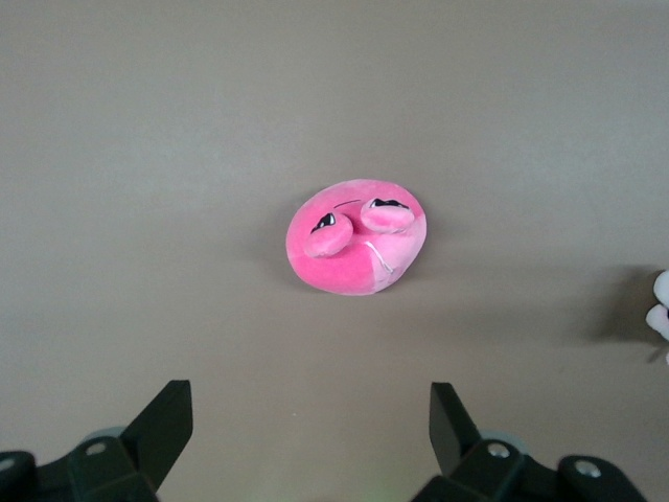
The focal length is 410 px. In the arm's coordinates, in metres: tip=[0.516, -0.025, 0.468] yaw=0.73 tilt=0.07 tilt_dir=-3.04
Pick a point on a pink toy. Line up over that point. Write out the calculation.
Pink toy: at (353, 237)
Spot straight below the gripper: (345, 291)
Gap right in the image ≈ 0.012 m
Gap up in the image ≈ 0.067 m
Image right, in the arm's axes = (cos(yaw), sin(yaw)) = (cos(0.73), sin(0.73)) = (0.745, 0.667)
Image up, in the arm's axes = (-sin(yaw), cos(yaw)) = (-0.667, 0.745)
Move = gap right × image right + gap up × image up = 0.012 × (0.745, 0.667) + 0.067 × (-0.667, 0.745) = (-0.036, 0.058) m
Goal = tip + move = (0.516, -0.025) + (-0.036, 0.058) = (0.480, 0.033) m
Distance to move = √((-0.036)² + 0.058²) = 0.068 m
Lined up before the move (within 0.02 m)? 0.068 ≥ 0.02, so no
